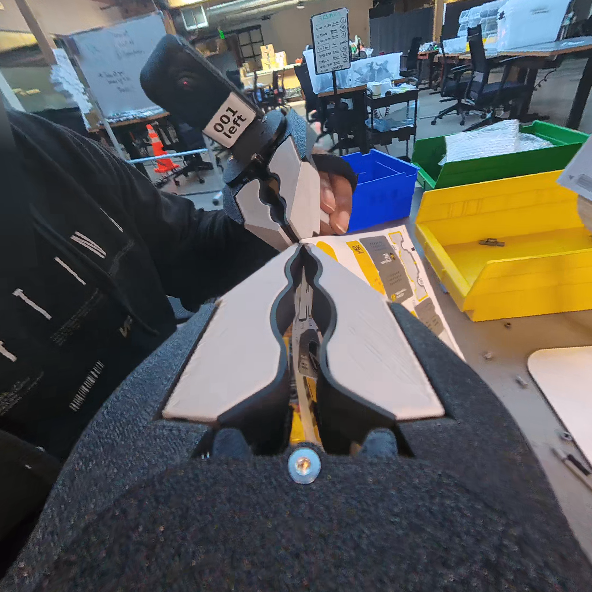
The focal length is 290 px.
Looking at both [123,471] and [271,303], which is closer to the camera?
[123,471]

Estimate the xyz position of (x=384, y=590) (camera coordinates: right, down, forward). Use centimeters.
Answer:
(1.2, 3.9, 4.2)

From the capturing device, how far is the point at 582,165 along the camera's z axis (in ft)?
0.81

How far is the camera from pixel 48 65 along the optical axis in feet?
15.38

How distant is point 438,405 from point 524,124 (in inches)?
174.23

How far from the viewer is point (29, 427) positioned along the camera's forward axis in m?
0.24

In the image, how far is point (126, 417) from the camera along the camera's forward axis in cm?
6.7

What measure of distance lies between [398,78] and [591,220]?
2780mm

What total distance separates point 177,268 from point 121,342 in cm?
14.0

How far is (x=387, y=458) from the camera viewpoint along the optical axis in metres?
0.05

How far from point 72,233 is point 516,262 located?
452 mm

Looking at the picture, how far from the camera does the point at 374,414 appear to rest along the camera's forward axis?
0.07 meters

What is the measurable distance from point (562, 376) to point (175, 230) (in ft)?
1.56

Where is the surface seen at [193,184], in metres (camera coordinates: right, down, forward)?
(-1.287, -1.438, 3.665)

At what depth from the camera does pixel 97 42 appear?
2315mm

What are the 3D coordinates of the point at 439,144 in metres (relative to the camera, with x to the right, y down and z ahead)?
(0.357, -0.381, 0.690)

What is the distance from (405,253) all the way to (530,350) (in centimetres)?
24.4

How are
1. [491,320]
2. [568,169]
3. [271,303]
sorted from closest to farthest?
[271,303]
[568,169]
[491,320]

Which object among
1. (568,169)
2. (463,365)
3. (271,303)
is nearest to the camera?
(463,365)

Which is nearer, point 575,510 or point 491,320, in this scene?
point 575,510

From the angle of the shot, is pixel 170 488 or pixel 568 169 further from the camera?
pixel 568 169

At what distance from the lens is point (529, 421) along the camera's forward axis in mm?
271

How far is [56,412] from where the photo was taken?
0.26m
